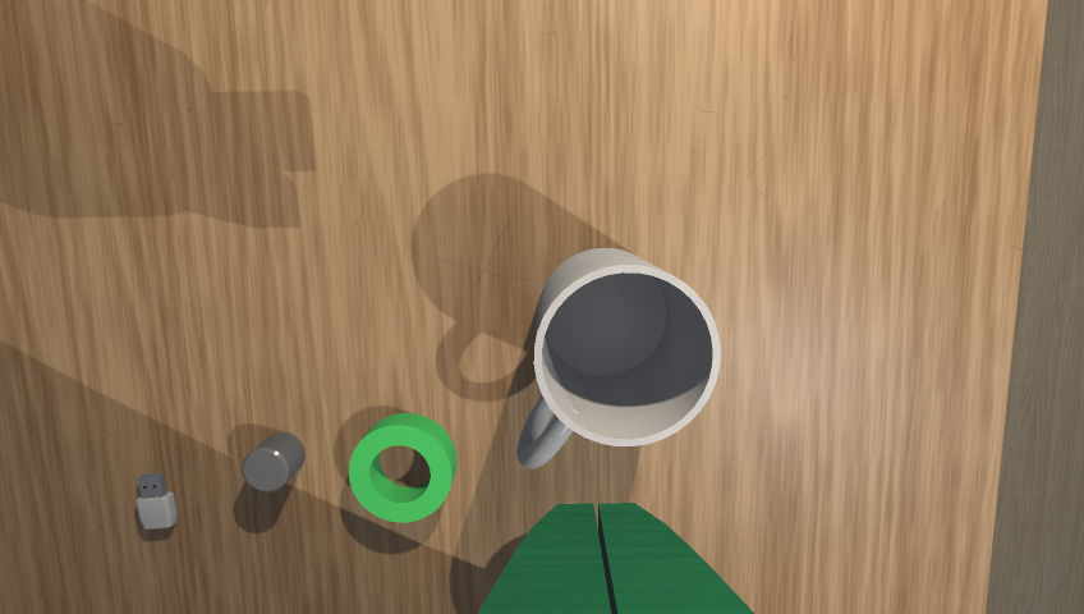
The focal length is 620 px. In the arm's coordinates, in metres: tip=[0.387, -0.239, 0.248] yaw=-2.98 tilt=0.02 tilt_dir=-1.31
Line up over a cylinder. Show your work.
Cylinder: pixel (274, 462)
Going straight down, the gripper lands at: (568, 346)
Gap right in the picture ≈ -0.154 m
Gap up in the picture ≈ -0.054 m
Picture right, in the arm's axes = (cos(yaw), sin(yaw)) = (cos(-2.98), sin(-2.98)) = (-0.987, -0.161)
Picture up, in the arm's axes = (-sin(yaw), cos(yaw)) = (0.161, -0.987)
Move = gap right × picture right + gap up × picture up = -0.154 × (-0.987, -0.161) + (-0.054) × (0.161, -0.987) = (0.143, 0.078) m
Target = tip + move = (0.387, -0.239) + (0.143, 0.078) = (0.530, -0.161) m
Length of the move = √(0.143² + 0.078²) = 0.163 m
Lined up before moving (within 0.02 m)? 0.163 ≥ 0.02, so no
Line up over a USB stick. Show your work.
USB stick: pixel (155, 503)
Going straight down, the gripper lands at: (568, 346)
Gap right in the picture ≈ -0.228 m
Gap up in the picture ≈ -0.082 m
Picture right, in the arm's axes = (cos(yaw), sin(yaw)) = (cos(-2.98), sin(-2.98)) = (-0.987, -0.161)
Picture up, in the arm's axes = (-sin(yaw), cos(yaw)) = (0.161, -0.987)
Move = gap right × picture right + gap up × picture up = -0.228 × (-0.987, -0.161) + (-0.082) × (0.161, -0.987) = (0.212, 0.118) m
Target = tip + move = (0.387, -0.239) + (0.212, 0.118) = (0.599, -0.121) m
Length of the move = √(0.212² + 0.118²) = 0.243 m
Lined up before moving (within 0.02 m)? 0.243 ≥ 0.02, so no
